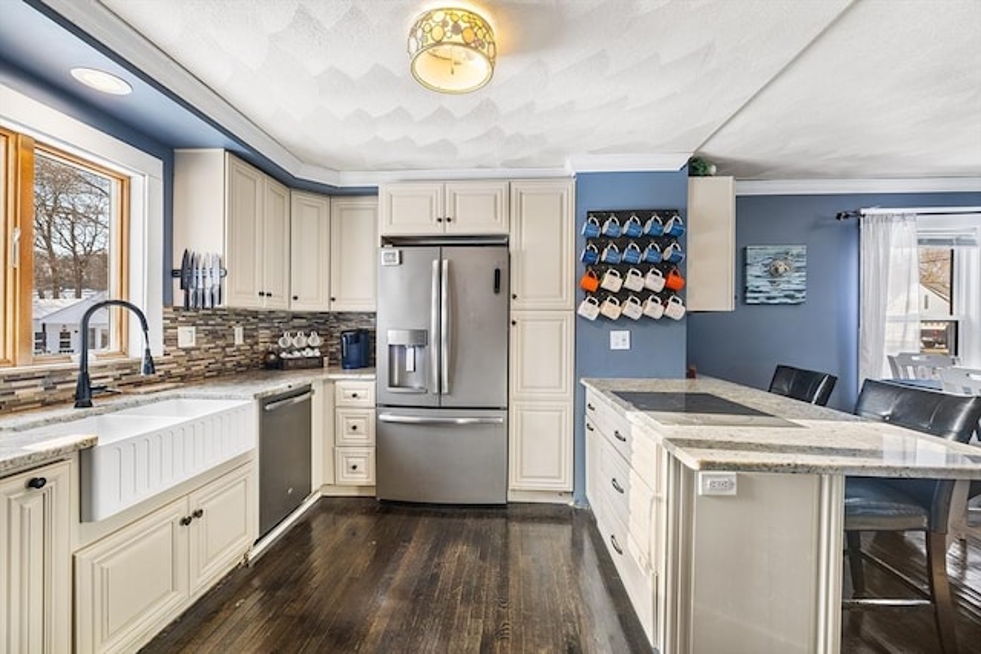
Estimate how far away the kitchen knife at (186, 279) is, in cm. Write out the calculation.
Edge pixels: (185, 248), (185, 310)
Actual size parallel to the image plane ≈ 34.4 cm
Apparent size = 310 − 248 = 62 px
Focal length ≈ 430 px
Distance from the camera = focal length × actual size ÷ apparent size = 430 × 34.4 ÷ 62 = 238.6 cm
